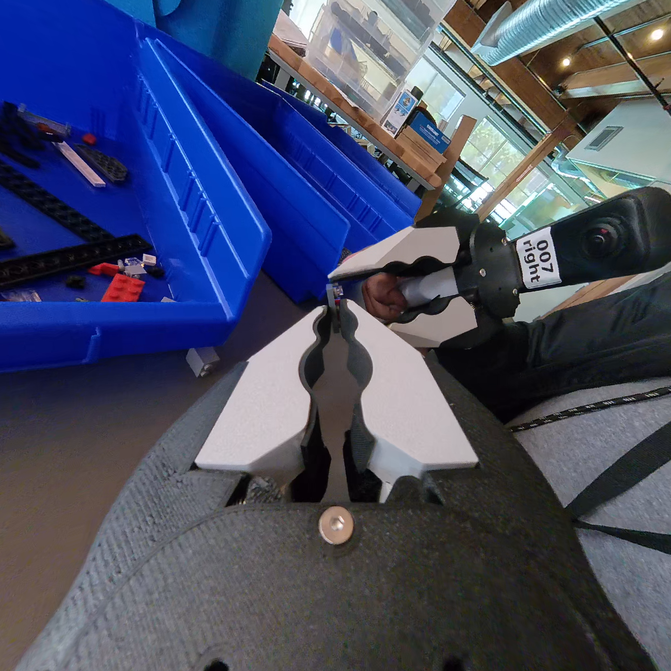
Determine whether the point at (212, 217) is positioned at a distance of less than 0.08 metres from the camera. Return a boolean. False
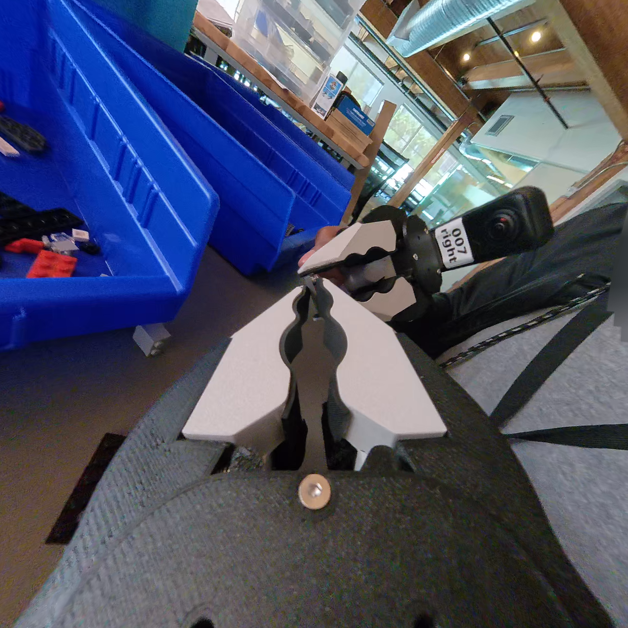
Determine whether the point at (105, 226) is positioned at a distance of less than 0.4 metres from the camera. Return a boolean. True
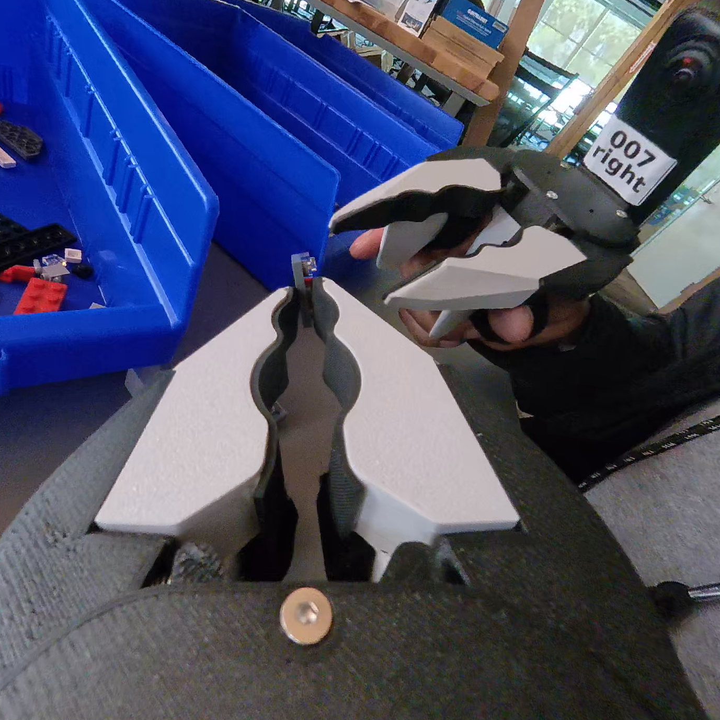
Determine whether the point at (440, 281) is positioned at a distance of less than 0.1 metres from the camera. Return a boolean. False
